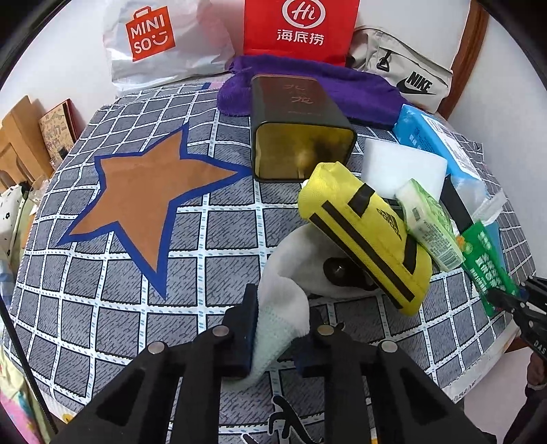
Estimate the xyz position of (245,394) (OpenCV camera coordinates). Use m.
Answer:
(-0.015, 0.093, 0.098)

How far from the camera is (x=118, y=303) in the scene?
0.381ft

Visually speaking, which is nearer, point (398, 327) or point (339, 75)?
point (398, 327)

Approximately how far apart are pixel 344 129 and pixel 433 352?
0.196m

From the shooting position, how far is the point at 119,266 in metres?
0.130

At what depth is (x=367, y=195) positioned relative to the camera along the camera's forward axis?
0.116m

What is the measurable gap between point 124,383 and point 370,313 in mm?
149

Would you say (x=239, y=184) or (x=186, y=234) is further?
(x=239, y=184)

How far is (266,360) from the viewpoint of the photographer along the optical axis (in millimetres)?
73

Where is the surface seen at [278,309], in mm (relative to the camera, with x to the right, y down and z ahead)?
(4, 31, 86)

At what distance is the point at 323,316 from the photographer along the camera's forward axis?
12.9 cm

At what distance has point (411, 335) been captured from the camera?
12.5 centimetres

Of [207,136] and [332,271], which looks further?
[207,136]

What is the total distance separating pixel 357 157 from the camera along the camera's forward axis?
8.33 inches

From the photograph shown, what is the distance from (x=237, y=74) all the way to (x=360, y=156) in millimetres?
201

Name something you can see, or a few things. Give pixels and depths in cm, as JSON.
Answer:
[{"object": "tin", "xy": [301, 136], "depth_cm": 14.0}, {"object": "white sock", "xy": [284, 307], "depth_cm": 8.7}, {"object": "yellow pouch", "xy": [366, 235], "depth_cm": 10.6}]

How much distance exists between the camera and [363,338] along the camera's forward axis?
0.123 m
